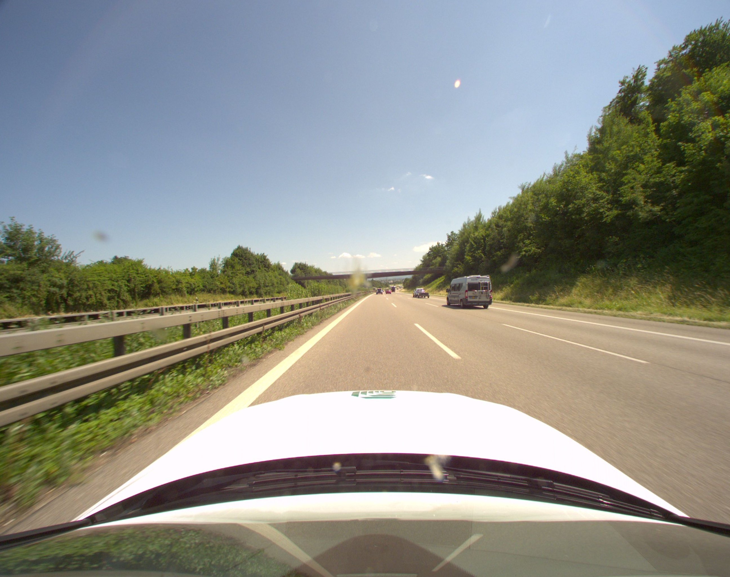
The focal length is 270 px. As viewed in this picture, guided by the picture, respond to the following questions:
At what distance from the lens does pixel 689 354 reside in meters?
6.05

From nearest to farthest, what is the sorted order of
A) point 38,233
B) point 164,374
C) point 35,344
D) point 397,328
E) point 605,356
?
point 35,344
point 164,374
point 605,356
point 397,328
point 38,233

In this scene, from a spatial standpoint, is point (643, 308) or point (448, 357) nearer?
point (448, 357)

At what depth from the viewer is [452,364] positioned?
5.37 metres

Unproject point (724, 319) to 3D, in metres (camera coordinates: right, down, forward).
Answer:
(15.32, 1.38, 11.82)

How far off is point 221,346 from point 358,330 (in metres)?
5.11

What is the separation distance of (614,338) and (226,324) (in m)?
11.1

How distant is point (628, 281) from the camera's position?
62.5 ft

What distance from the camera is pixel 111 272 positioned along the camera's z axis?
27.7 m

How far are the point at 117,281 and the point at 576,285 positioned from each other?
43522mm

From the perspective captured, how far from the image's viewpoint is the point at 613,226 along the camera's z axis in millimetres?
24018

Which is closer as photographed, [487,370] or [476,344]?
[487,370]

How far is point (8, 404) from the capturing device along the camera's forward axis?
2325 mm

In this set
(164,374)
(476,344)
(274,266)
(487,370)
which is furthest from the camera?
(274,266)

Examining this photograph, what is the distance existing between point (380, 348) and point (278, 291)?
71884mm

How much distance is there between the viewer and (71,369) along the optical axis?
304 centimetres

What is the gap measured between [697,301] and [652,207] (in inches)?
333

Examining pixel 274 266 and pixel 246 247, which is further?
pixel 274 266

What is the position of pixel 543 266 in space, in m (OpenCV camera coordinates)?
(21.58, -2.52, 33.96)

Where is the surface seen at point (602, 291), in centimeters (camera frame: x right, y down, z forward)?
(1723, 33, 2025)

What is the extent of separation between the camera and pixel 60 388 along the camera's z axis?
2716mm

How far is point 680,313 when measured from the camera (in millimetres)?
13612

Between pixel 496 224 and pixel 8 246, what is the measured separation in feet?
217
